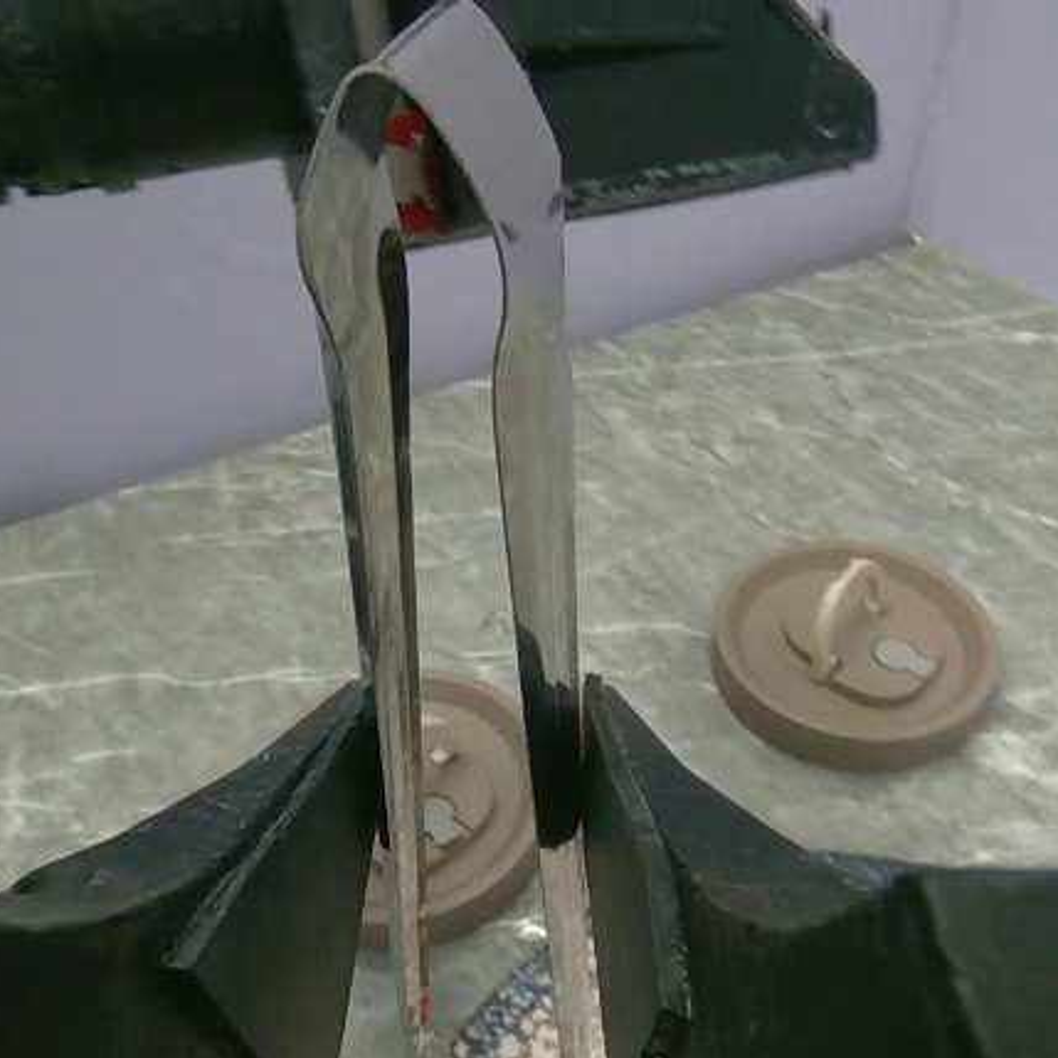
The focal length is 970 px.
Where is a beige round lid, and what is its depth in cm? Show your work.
Position in the image: (857, 659)
Opposite edges: (717, 628), (995, 684)
Span in the image = sqrt((995 - 717)**2 + (684 - 628)**2) = 284 px
Real span ~ 11.1 cm
Depth = focal length * real span / span in the image = 970 * 11.1 / 284 = 37.9 cm
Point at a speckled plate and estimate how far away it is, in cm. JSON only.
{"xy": [506, 1049], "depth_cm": 29.9}
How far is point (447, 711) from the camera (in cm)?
39.9
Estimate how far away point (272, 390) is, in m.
0.592
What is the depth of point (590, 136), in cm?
15.9
